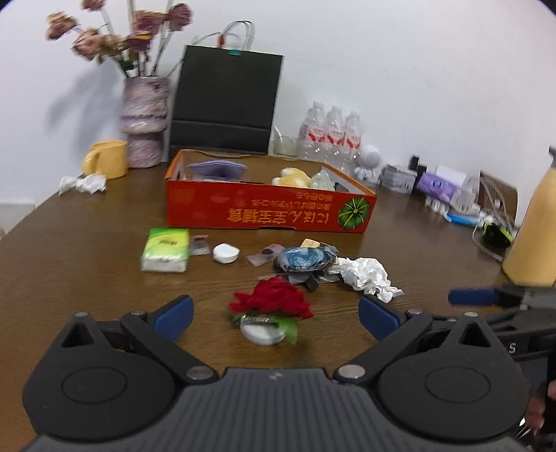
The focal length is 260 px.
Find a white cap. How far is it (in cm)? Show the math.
Location: (225, 253)
Edge pixels: (213, 248), (236, 259)
Apparent size = sqrt((236 - 213)^2 + (259 - 248)^2) = 25 px
Real size: about 2.9 cm
Distance from the camera = focal length * real size / apparent size = 260 * 2.9 / 25 = 30.2 cm
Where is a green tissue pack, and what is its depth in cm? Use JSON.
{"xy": [166, 249], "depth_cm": 25.9}
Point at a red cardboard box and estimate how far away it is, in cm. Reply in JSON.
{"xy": [264, 212], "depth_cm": 36.6}
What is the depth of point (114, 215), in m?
0.35
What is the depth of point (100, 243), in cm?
27.9
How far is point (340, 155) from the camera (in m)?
0.76
